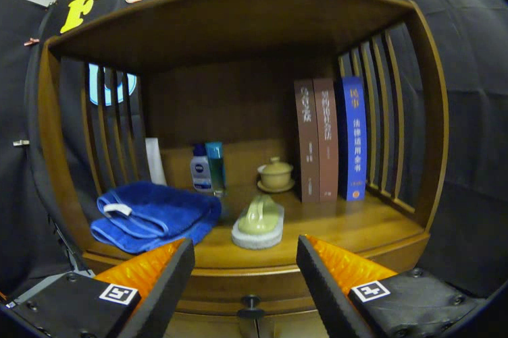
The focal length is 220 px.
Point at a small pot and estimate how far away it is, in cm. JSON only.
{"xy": [274, 172], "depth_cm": 47.0}
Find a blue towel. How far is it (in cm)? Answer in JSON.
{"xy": [157, 214], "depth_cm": 29.3}
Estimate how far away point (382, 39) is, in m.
0.28
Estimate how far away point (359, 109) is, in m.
0.36
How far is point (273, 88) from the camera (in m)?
0.53
